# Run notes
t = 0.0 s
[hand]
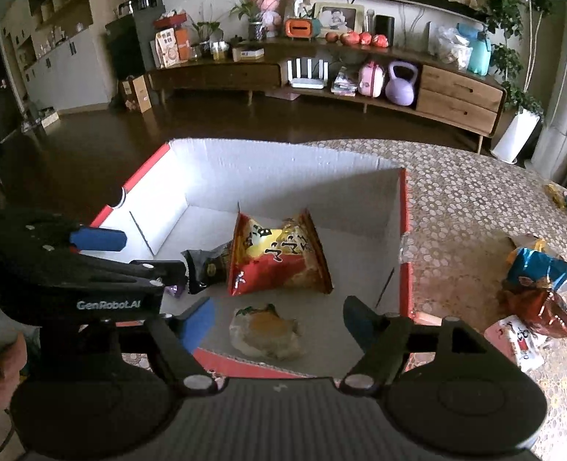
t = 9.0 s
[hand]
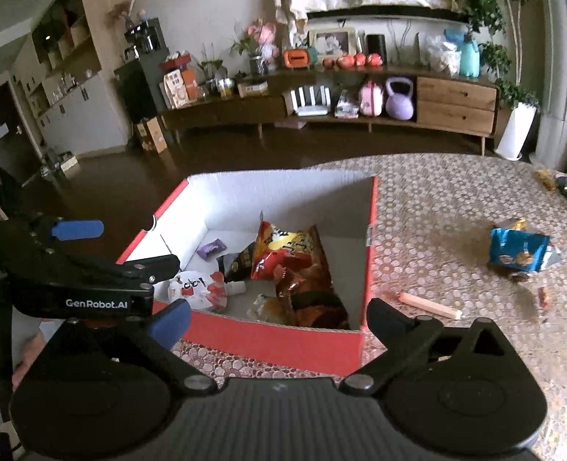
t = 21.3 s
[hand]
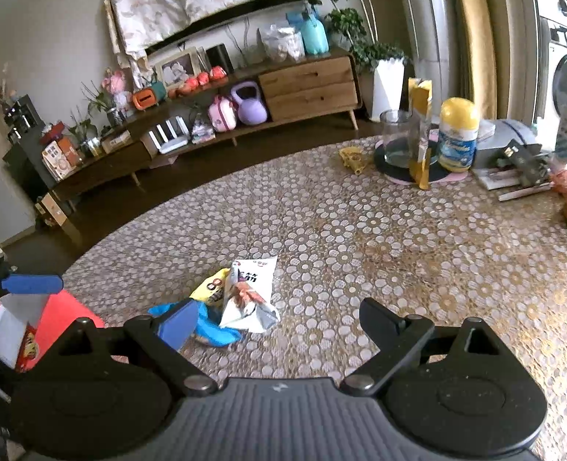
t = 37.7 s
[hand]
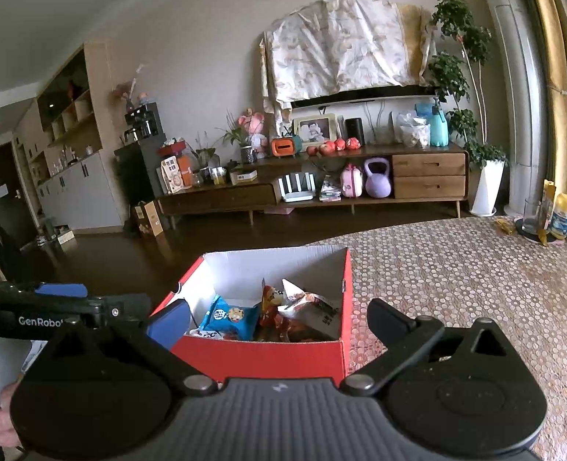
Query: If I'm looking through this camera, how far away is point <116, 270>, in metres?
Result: 1.95 m
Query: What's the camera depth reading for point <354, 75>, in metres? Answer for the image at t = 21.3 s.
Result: 1.29 m
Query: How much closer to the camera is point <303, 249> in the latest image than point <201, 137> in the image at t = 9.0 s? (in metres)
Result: 1.80 m
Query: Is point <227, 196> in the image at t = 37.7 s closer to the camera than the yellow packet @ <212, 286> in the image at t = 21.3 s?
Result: nope
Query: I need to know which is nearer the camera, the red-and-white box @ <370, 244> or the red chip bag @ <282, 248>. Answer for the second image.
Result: the red-and-white box
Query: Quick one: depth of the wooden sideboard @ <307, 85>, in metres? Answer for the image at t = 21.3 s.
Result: 1.34 m
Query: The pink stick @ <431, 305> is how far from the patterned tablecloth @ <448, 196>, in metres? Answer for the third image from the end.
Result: 0.24 m
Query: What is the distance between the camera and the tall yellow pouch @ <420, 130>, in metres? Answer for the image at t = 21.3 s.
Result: 0.32 m
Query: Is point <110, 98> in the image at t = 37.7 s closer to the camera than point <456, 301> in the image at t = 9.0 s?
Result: nope
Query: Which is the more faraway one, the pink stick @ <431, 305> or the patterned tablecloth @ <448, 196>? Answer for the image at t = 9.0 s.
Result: the patterned tablecloth
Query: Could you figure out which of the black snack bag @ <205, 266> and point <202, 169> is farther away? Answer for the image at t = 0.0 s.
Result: point <202, 169>
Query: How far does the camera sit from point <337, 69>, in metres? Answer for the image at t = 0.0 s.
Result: 1.53 m
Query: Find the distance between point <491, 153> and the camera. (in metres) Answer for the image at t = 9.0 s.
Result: 1.34 m
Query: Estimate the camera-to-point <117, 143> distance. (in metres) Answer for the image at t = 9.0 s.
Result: 2.60 m
